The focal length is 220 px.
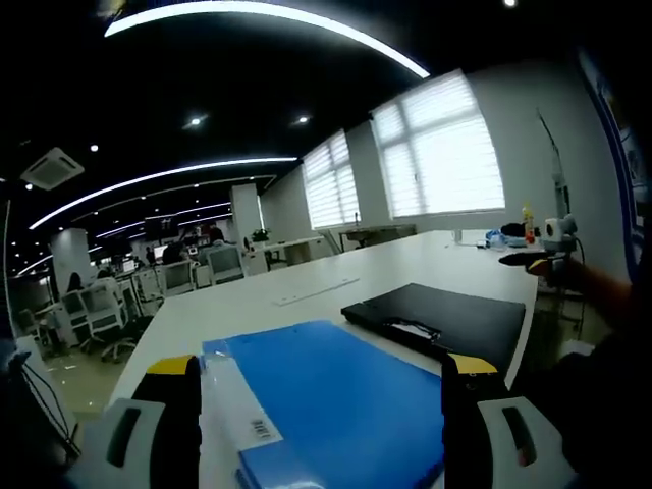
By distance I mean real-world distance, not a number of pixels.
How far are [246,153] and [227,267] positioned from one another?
2.749 metres

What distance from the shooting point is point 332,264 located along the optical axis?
111.5 cm

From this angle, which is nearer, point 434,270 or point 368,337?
point 368,337

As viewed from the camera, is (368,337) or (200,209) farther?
(200,209)

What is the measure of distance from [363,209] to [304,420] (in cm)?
363.3

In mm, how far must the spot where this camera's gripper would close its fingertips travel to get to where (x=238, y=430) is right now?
118

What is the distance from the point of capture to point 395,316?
370 millimetres

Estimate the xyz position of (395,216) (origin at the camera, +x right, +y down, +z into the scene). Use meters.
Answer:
(1.056, -0.615, 3.018)

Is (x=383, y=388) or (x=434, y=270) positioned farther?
(x=434, y=270)

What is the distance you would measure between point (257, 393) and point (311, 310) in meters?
0.360

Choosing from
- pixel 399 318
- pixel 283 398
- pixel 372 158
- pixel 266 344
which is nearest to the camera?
pixel 283 398

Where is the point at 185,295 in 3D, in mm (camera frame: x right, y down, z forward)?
(-690, 188, 908)

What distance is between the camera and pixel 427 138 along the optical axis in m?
2.192

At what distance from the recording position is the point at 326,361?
0.262 metres

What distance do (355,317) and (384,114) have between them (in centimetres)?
324.2

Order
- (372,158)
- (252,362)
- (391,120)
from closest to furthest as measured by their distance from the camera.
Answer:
(252,362), (391,120), (372,158)

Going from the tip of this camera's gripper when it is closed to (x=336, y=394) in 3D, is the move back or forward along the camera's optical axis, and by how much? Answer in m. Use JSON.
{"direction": "forward", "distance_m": 0.070}

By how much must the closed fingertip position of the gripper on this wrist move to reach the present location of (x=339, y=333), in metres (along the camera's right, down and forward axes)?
(0.029, 0.077, 0.225)

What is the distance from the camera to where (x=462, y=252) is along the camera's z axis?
0.869 metres

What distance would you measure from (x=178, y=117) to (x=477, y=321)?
3520mm

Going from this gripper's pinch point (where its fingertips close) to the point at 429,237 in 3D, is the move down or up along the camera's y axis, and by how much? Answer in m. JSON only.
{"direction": "up", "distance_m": 0.205}

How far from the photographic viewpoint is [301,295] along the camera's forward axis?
0.673 metres

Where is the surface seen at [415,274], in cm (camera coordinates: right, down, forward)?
(31.0, 5.6, 68.9)

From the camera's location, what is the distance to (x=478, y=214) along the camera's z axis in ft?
6.392

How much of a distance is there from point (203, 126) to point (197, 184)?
8.243ft

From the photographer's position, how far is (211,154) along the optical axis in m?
3.507

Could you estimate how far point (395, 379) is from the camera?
21.7cm
